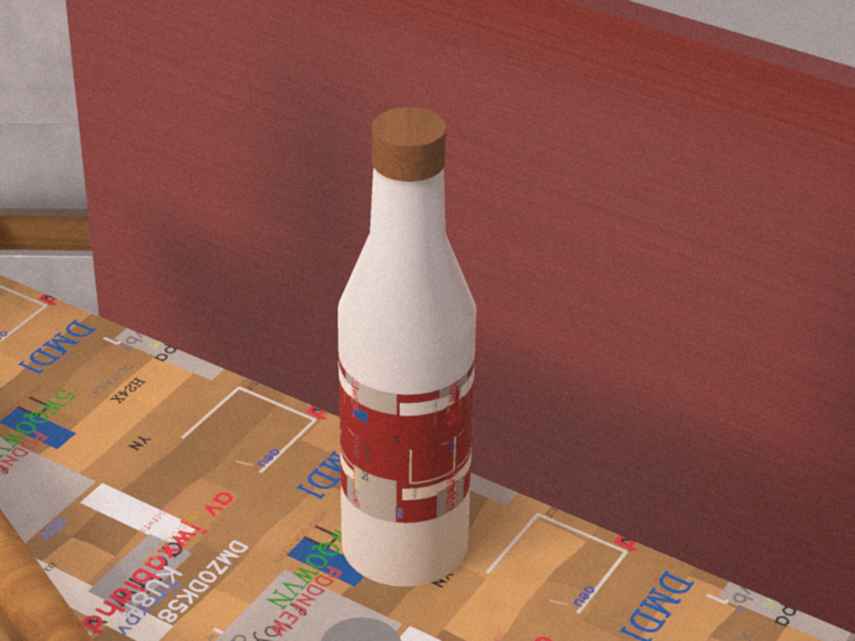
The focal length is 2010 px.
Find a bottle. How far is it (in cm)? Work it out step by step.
Location: (406, 369)
Edges: (339, 347), (474, 347)
Span in the image = 474 - 339 = 135 px
Actual span ≈ 5.8 cm
Distance = focal length · actual span / span in the image = 2010 · 5.8 / 135 = 86.4 cm
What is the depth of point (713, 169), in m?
1.091
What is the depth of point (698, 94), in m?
1.070
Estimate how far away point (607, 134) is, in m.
1.117
